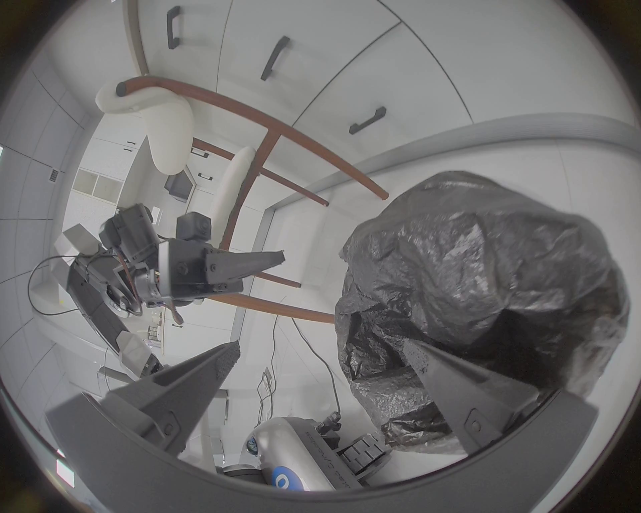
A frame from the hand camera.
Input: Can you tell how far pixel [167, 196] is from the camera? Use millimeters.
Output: 1455 mm
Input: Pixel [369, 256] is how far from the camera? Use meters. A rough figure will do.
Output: 0.14 m
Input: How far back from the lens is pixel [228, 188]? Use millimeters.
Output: 265 mm
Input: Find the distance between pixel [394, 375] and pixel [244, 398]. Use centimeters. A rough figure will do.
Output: 153 cm
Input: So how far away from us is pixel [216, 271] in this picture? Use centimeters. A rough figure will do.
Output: 14 cm
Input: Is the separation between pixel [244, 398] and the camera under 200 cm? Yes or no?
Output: yes
